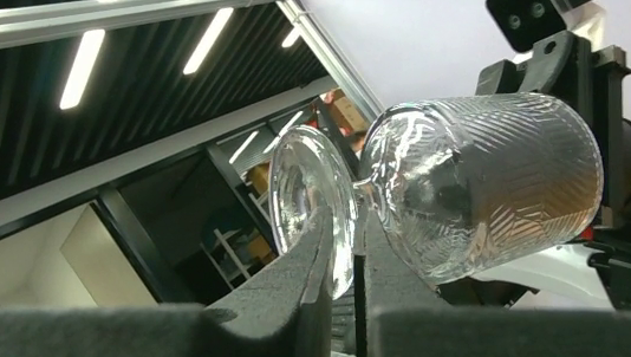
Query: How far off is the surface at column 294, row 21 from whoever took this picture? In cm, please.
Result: 91.3 cm
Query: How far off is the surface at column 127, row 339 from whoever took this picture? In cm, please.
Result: 3.4 cm
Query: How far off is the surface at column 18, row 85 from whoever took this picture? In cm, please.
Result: 282.0 cm
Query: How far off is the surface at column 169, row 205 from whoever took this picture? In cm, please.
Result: 467.7 cm
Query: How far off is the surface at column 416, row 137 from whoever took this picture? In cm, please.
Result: 17.2 cm
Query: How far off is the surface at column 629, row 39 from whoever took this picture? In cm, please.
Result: 60.1 cm
